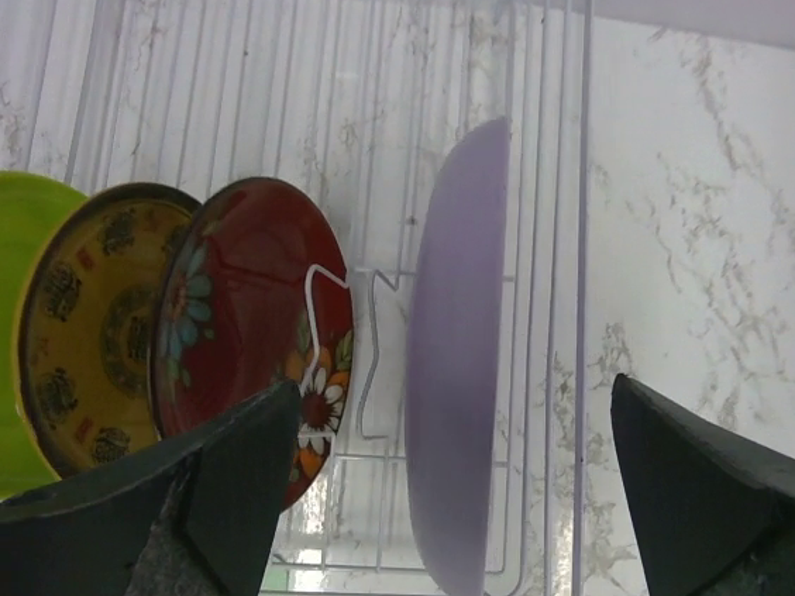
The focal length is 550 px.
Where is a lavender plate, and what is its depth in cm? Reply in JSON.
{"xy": [455, 307], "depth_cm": 15.3}
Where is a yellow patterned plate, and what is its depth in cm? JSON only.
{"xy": [89, 302], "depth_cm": 23.4}
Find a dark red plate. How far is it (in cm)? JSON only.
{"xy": [233, 336], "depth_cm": 24.4}
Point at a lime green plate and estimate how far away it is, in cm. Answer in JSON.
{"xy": [35, 203], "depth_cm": 23.7}
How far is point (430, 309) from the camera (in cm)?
16.1
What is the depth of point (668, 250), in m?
0.370
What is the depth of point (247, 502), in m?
0.113
